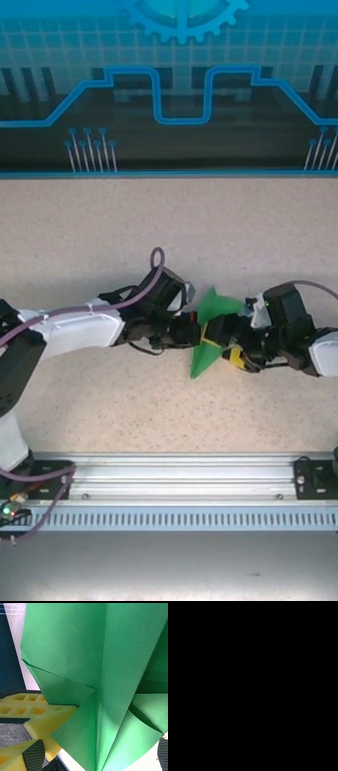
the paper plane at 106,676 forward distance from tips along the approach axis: 0.6 in.
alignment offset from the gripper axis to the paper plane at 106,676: 0.1 in to the right, 1.6 in up.
